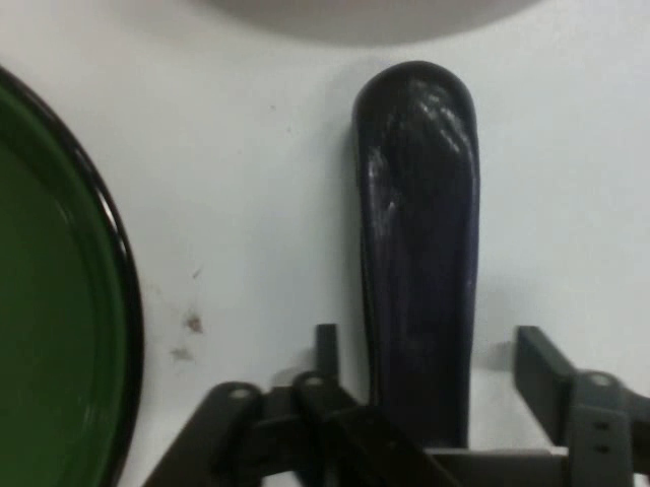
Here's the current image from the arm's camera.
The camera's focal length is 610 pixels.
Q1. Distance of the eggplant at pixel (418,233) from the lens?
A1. Close to 18.8cm.

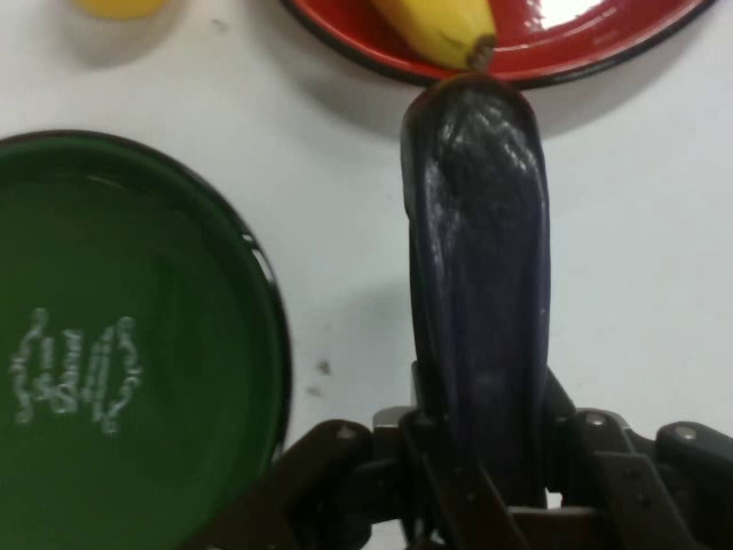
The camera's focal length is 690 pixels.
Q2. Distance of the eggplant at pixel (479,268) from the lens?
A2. Close to 15.0cm.

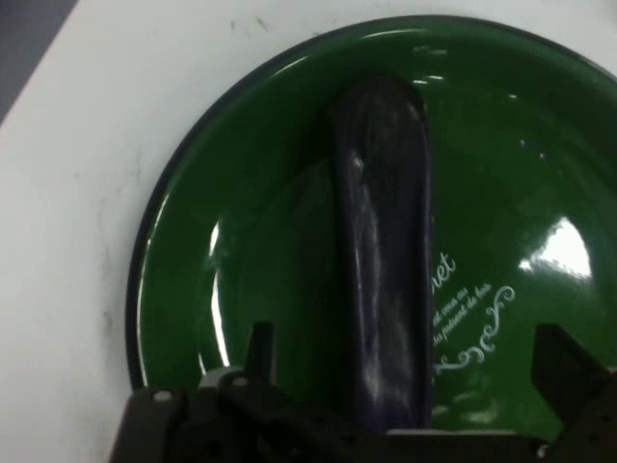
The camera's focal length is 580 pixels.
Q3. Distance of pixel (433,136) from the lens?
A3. Close to 25.1cm.

